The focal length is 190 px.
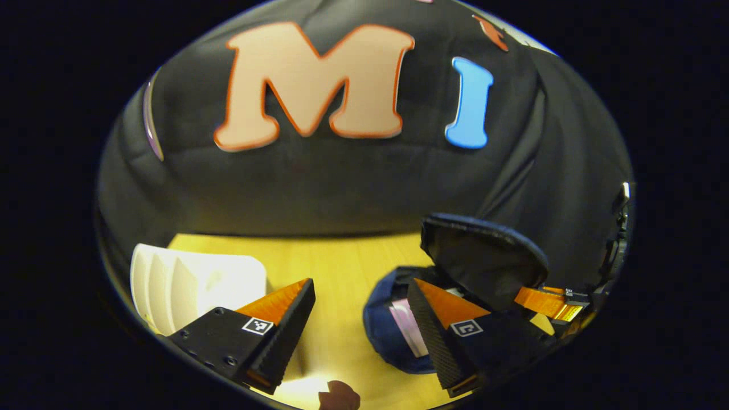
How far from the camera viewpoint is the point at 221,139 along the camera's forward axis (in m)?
0.236

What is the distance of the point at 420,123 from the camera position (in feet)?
1.046

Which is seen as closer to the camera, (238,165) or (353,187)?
(238,165)

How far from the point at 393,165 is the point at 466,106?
0.794 ft

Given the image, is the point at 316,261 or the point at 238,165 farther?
the point at 316,261

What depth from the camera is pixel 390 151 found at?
1.150 ft

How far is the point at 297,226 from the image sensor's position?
453 mm

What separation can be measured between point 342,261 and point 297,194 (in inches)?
9.66

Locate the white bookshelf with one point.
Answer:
(188, 284)

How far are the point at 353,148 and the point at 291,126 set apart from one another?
0.127 meters

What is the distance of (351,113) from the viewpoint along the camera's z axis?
0.274 metres

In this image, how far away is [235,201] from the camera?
0.356 m

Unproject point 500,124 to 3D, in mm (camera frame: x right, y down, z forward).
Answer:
(372, -258, 339)

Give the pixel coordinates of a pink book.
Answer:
(405,324)

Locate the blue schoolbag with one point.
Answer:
(380,327)

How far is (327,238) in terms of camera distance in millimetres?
553

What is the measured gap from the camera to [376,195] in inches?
16.76

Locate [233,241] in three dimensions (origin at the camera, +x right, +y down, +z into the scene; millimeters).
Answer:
(-425, 123, 475)

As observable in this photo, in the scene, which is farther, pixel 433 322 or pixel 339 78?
pixel 339 78

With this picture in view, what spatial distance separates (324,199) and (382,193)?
134mm

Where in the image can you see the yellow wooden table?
(342,268)
